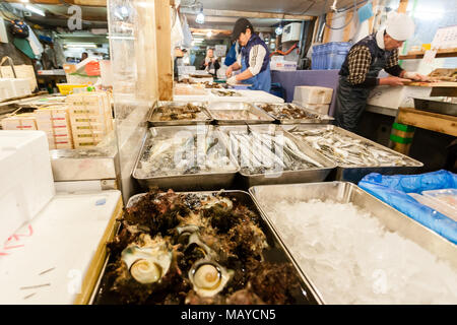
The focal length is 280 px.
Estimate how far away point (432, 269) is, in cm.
71.3
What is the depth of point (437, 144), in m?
1.966
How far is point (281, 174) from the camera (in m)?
0.984
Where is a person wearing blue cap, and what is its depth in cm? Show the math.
Pixel: (250, 58)
Edges: (243, 18), (256, 89)
Apparent size = √((256 - 243)² + (89 - 18)²) = 72 px
True size ≈ 71.8 cm
Depth = focal length · true size / apparent size = 280 · 71.8 / 72 = 279.2 cm
